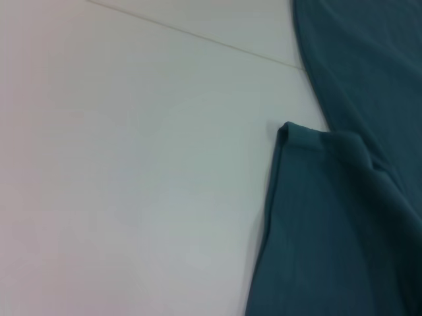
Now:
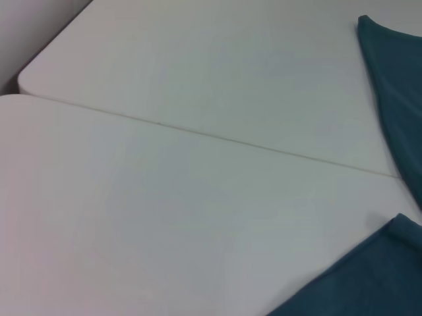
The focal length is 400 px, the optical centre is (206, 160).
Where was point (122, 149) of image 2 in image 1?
[19, 15]
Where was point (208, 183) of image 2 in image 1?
[116, 59]
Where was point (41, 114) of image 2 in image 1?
out of view
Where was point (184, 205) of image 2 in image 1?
[88, 79]
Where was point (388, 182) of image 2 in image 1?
[293, 72]
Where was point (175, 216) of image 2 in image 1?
[79, 88]
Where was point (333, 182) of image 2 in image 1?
[242, 69]
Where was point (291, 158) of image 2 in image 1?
[204, 43]
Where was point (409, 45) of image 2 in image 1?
out of view
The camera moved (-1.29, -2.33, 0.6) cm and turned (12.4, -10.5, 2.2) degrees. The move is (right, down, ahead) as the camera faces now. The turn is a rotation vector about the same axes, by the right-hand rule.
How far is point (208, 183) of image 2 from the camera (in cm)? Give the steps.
In image 1: (116, 59)
Lens distortion: small
Without the rotation = (116, 59) rotated by (-12.4, 10.5, -2.2) degrees = (191, 151)
Parallax in y = 151 - 183 = -32 px
Pixels from centre = 151 - 160 = -9 px
Depth = (focal length × move down - pixels from centre × move ahead) / parallax = (400 × (-2.33) - (-9) × 0.6) / (-32) = (-932 - (-5.4)) / (-32) = -926.6 / (-32) = 29.0 cm
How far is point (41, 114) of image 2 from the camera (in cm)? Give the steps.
In image 1: out of view, so can't triangulate
Depth ≈ 32.7 cm
